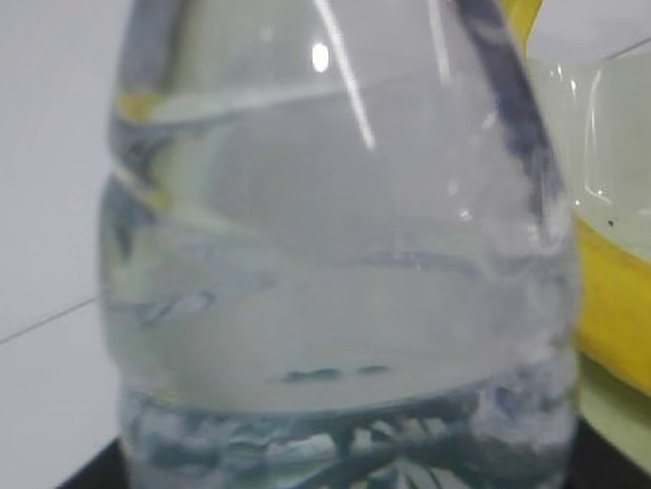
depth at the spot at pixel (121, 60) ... 0.462m
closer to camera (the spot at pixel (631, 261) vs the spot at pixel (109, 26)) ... The spot at pixel (631, 261)
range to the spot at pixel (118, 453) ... 0.091m
